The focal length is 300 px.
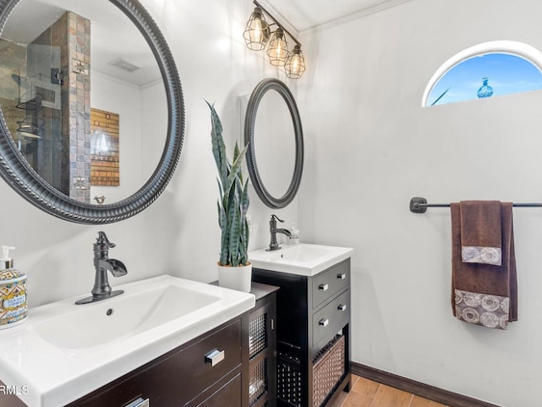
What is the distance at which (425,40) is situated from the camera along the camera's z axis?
6.38 ft

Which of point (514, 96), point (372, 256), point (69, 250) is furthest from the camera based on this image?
point (372, 256)

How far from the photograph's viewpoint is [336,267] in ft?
5.77

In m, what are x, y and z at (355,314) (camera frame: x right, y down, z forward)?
(0.62, 0.82, 2.18)

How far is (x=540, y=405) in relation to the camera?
1641 millimetres

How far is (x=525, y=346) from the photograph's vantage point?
1.67 m

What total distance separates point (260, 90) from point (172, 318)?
1388 mm

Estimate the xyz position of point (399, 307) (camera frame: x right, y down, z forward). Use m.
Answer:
(0.87, 0.71, 2.03)

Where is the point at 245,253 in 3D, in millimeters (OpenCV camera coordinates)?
(-115, 218, 1299)

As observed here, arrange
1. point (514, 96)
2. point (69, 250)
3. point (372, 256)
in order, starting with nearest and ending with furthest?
point (69, 250) → point (514, 96) → point (372, 256)

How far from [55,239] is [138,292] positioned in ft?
1.06

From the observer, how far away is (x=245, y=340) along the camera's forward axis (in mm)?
1037

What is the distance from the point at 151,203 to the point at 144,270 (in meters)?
0.29

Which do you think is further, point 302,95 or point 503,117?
point 302,95

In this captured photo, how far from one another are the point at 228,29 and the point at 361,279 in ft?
6.13

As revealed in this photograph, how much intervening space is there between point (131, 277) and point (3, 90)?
750 millimetres

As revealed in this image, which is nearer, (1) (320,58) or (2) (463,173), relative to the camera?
(2) (463,173)

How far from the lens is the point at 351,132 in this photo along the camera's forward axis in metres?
2.20

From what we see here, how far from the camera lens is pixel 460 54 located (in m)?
1.88

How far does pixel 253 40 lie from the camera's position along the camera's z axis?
185 centimetres

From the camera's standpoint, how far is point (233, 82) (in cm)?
178

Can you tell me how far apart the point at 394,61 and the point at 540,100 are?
86 cm
